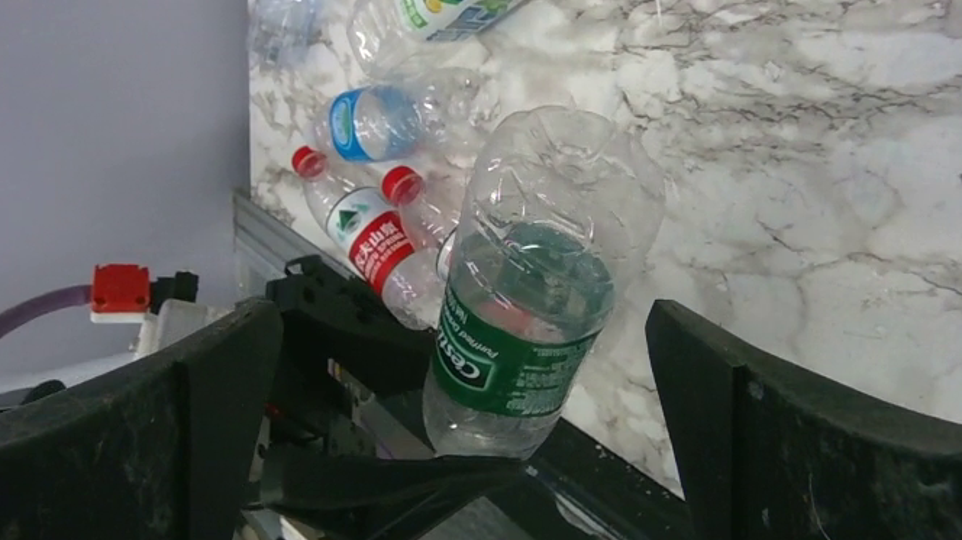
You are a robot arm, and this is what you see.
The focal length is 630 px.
In pixel coordinates where y counts downward from the top row, which of the green label at (503,372) or the red-and-white label at (362,222) has the larger y value?
[A] the green label
[B] the red-and-white label
A
Is `depth(the green label at (503,372)) - depth(the blue label at (341,119))` negative or positive?
[A] positive
[B] negative
B
If the photo were cut along a vertical line running between the blue label at (341,119) and the green label at (503,372), which piece would hold the green label at (503,372), the left or right one?
[A] left
[B] right
B
If the blue label at (341,119) should be pushed away from the green label at (503,372), do the fingers go on its left or right side in the camera image?
[A] right
[B] left
A
If the gripper swept sideways toward the red-and-white label at (362,222), which of its sides, left or right, would the gripper reach last, as seen from the camera?
[A] left
[B] right
A
First claim: the red-and-white label at (362,222) is not nearer the camera than the green label at (503,372). Second claim: the green label at (503,372) is not nearer the camera than the red-and-white label at (362,222). Which is accurate, the first claim or the second claim?
[A] the first claim
[B] the second claim
A
